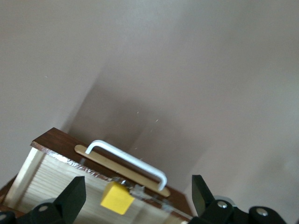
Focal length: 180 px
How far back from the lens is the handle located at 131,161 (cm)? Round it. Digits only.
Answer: 34
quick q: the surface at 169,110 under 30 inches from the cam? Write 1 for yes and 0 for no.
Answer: 1
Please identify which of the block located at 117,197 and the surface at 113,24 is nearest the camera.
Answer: block located at 117,197
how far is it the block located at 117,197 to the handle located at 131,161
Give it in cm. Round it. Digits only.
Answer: 7
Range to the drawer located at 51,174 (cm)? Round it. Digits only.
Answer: 36
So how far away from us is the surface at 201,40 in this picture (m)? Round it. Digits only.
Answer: 0.43
